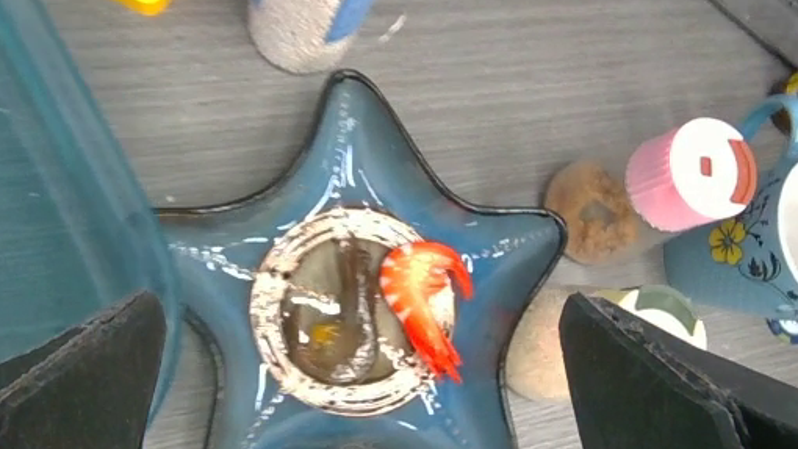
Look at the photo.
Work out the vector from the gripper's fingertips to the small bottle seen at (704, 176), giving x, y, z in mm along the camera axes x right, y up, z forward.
[145, 40, 150]

